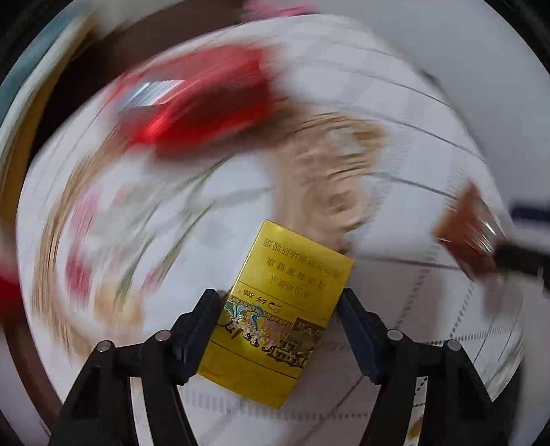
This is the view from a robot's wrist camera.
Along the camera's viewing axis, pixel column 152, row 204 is 14 cm out.
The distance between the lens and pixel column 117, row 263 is 13 cm.
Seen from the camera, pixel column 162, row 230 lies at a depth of 13 cm.
